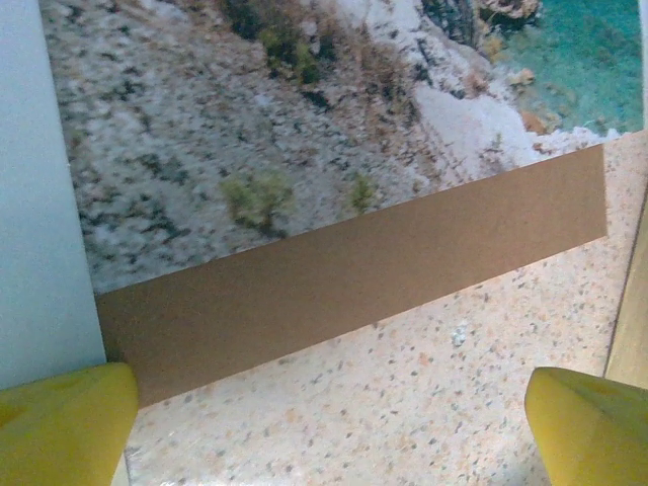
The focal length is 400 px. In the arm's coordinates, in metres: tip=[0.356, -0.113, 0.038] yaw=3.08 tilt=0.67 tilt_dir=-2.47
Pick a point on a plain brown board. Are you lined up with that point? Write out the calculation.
Plain brown board: at (189, 328)
Spot straight below the gripper: (287, 357)
Offset right in the image ≈ -0.027 m
Offset up in the image ≈ 0.011 m
Image right, in the arm's axes = (cos(yaw), sin(yaw)) = (cos(3.08), sin(3.08)) = (-0.998, 0.062)
Image up, in the arm's axes = (-sin(yaw), cos(yaw)) = (-0.062, -0.998)
Move = offset right × image right + offset up × image up = -0.027 × (-0.998, 0.062) + 0.011 × (-0.062, -0.998) = (0.026, -0.013) m
Goal = tip + move = (0.356, -0.113) + (0.026, -0.013) = (0.382, -0.126) m
Distance to move = √(0.026² + (-0.013)²) = 0.029 m
Lined up (within 0.02 m)? 0.029 ≥ 0.02, so no
